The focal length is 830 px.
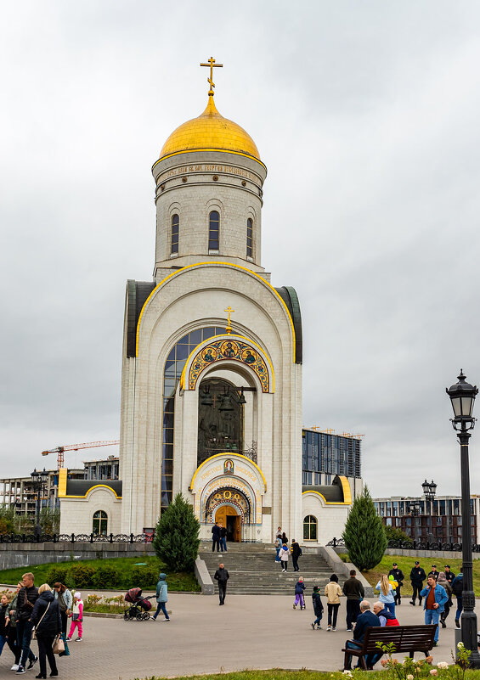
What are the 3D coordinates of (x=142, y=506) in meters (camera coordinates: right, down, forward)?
(-4.05, 6.90, 34.56)

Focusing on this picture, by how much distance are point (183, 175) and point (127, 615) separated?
85.0 feet

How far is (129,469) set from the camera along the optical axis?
1359 inches

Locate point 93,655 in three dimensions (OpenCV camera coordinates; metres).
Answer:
(-2.36, 5.08, 13.41)

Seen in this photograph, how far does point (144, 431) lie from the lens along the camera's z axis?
3509 cm

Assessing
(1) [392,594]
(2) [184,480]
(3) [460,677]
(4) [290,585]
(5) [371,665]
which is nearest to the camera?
(3) [460,677]

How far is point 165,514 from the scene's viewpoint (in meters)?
27.9

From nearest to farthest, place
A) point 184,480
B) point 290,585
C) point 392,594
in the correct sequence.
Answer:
point 392,594
point 290,585
point 184,480

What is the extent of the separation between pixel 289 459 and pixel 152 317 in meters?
8.59

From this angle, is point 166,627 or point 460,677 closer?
point 460,677

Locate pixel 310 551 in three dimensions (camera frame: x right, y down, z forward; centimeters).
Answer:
(272, 816, 3219)

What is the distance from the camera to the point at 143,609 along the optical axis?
1850cm

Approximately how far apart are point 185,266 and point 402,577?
1817cm

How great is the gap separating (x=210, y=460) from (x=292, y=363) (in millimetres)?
6544

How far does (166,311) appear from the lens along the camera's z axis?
121ft

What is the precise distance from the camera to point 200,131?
1592 inches

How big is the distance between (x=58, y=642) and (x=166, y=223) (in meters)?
30.0

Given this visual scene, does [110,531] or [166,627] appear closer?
[166,627]

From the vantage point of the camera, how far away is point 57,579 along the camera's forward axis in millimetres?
23828

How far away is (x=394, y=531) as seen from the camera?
2212 inches

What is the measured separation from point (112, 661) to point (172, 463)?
75.1ft

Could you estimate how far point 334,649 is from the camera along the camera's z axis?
1442 centimetres
